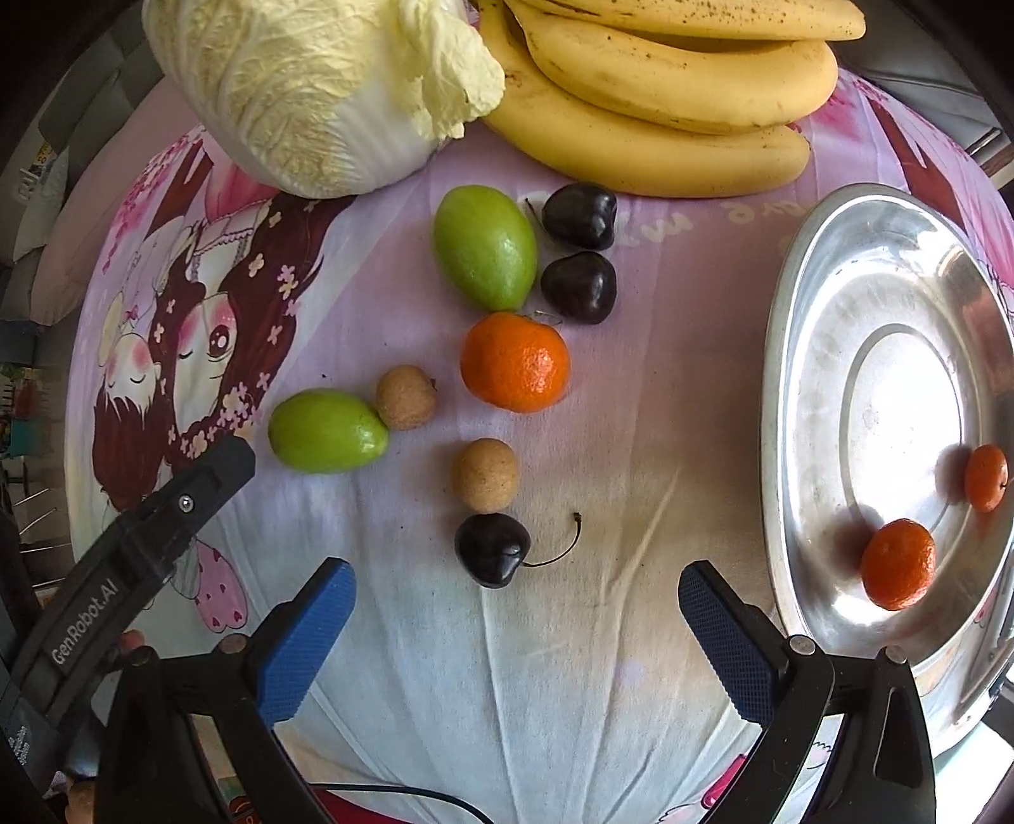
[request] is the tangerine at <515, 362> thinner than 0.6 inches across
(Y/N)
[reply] N
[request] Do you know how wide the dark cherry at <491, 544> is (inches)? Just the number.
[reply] 1.0
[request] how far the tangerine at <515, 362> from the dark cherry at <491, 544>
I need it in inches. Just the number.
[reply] 2.5
